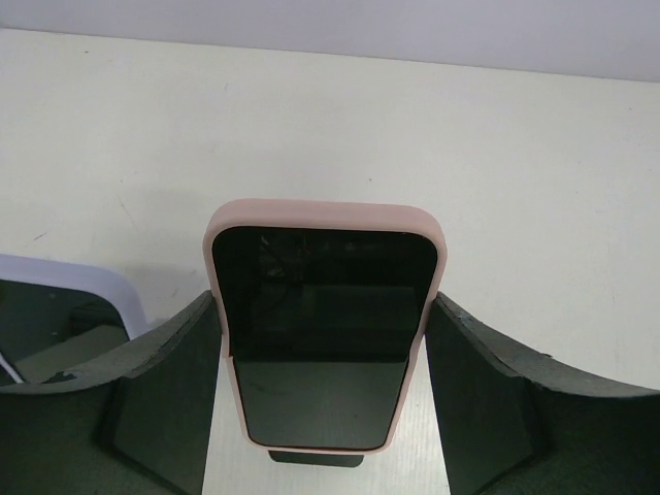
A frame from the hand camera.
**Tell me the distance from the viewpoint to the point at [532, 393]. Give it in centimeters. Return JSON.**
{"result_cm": 6.8}

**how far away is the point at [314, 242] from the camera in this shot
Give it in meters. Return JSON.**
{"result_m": 0.121}

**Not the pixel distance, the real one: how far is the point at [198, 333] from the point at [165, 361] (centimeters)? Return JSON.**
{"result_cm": 2.2}

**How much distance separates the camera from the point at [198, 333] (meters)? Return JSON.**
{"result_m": 0.111}

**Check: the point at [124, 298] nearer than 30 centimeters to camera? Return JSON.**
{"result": true}

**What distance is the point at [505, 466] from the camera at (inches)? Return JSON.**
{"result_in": 3.1}

